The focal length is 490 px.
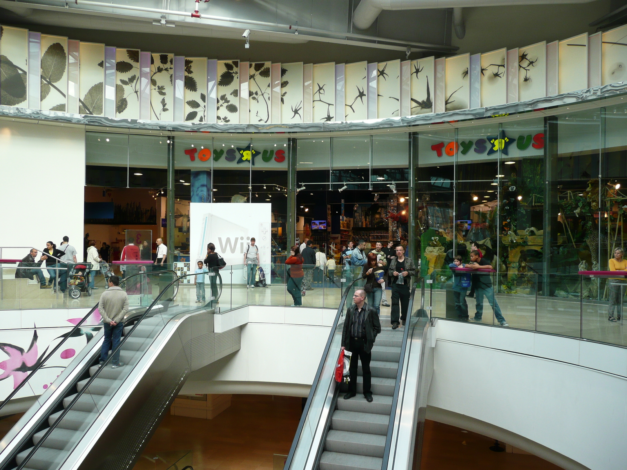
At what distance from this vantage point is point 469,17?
1515 centimetres

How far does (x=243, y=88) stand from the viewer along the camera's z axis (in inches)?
651

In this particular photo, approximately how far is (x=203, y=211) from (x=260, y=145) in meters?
3.19

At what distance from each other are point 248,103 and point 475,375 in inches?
446

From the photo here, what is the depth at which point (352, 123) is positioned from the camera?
49.4ft

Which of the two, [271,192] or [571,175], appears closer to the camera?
[571,175]

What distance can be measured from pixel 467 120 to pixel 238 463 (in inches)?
479

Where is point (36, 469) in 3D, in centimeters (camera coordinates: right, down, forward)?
(-363, 308, 641)

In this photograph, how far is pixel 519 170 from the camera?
564 inches

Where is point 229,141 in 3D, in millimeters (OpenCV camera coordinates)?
(-2969, -3301, 17250)

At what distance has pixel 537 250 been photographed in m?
13.9

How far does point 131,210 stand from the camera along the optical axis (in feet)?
71.3

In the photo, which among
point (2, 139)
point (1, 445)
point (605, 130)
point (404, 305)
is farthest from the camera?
point (2, 139)

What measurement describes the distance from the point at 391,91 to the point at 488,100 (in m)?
3.04

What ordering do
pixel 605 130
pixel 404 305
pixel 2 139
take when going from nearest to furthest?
1. pixel 404 305
2. pixel 605 130
3. pixel 2 139

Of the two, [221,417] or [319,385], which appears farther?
[221,417]

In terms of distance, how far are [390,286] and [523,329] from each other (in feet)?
8.37

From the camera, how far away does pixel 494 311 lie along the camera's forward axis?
9.51 meters

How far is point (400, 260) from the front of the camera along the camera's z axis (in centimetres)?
930

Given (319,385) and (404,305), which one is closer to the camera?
(319,385)

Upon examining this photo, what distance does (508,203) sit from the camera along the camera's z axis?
14484 mm

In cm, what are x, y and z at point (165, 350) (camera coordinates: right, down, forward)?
(-269, 210, 888)

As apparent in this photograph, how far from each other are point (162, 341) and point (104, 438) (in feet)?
6.94
